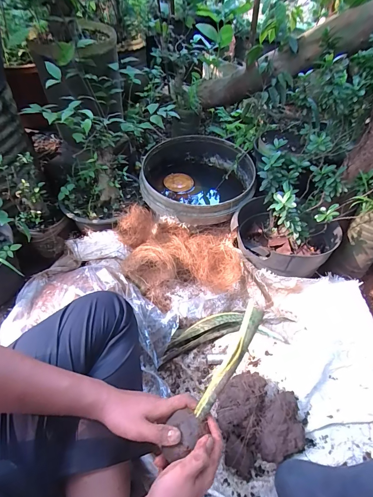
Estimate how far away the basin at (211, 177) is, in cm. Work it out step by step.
Opposite edges: (139, 180), (256, 180)
Actual size ≈ 32.9 cm
Size in pixels = 256 − 139 = 117 px
Focal length ≈ 280 px
Depth = focal length × actual size ÷ size in pixels = 280 × 32.9 ÷ 117 = 78.7 cm
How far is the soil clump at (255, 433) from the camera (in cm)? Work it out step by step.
Opposite edges: (248, 371), (248, 481)
Actual size ≈ 19.7 cm
Size in pixels = 481 − 371 = 110 px
Depth = focal length × actual size ÷ size in pixels = 280 × 19.7 ÷ 110 = 50.1 cm
